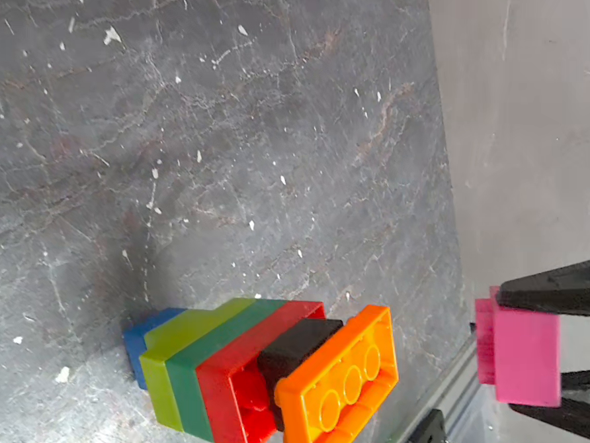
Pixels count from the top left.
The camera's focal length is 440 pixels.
quick q: the surface at (305, 374) under 8 cm from the cam? (yes/no)
No.
distance camera the surface at (161, 208)
Measure in centimetres. Round it. Digits only.
25
Which has the larger distance to the camera, the surface at (353, 293) or the surface at (415, 389)?
surface at (415, 389)
Along the viewing direction, how far away is the surface at (3, 185) in centimetres? Round it. Digits only.
18
From the viewpoint of this shot, is the surface at (135, 134) under 48 cm away? (yes/no)
Yes.
The surface at (244, 402) is less than 9 cm from camera, true? (yes/no)
No.
Any idea how far the surface at (244, 402) is from the surface at (161, 208) in centimetres? Round it. Digits only.
13
